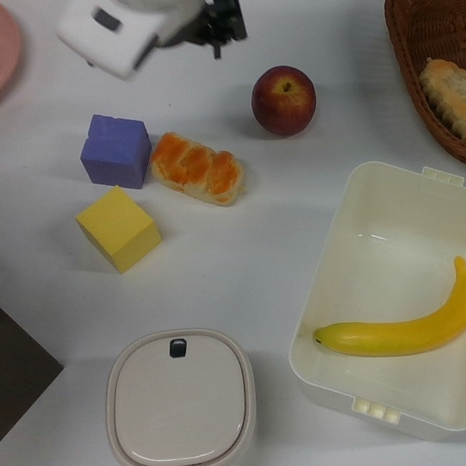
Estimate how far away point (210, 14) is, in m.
0.69
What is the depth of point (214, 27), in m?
0.74
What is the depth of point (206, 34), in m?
0.72
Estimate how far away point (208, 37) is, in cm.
71.8
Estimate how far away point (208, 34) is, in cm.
72.1
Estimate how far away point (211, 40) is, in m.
0.72
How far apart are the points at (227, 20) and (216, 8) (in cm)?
1.4
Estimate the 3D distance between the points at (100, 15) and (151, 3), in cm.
4.4
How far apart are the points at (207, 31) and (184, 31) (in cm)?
7.9
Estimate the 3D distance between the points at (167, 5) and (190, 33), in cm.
9.1
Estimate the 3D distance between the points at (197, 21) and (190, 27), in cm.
1.2
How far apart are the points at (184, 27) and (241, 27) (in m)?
0.09
